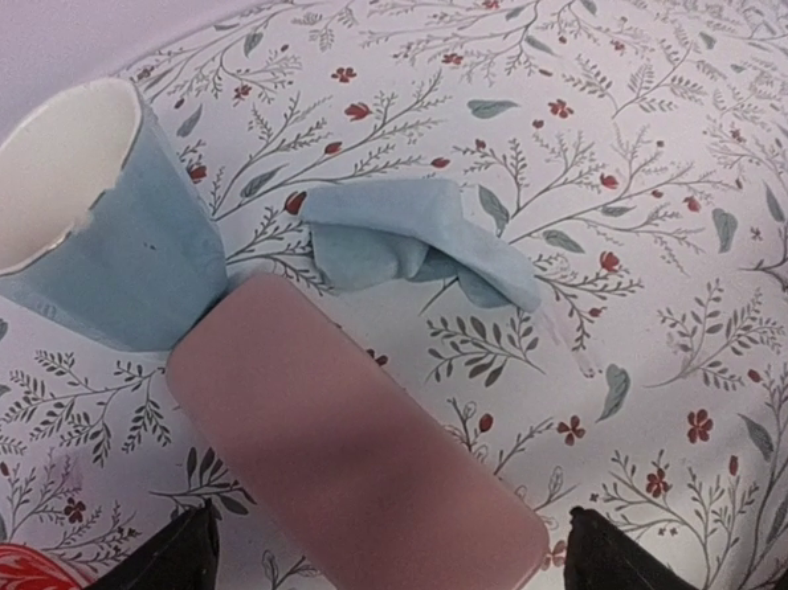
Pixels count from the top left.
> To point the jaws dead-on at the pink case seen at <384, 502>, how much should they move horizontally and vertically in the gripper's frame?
Go 0.2 centimetres left and 3.6 centimetres down.
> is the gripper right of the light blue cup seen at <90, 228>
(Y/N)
Y
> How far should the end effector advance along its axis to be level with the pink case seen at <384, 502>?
It's 4.2 centimetres.
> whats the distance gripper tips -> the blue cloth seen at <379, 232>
13.6 centimetres away.
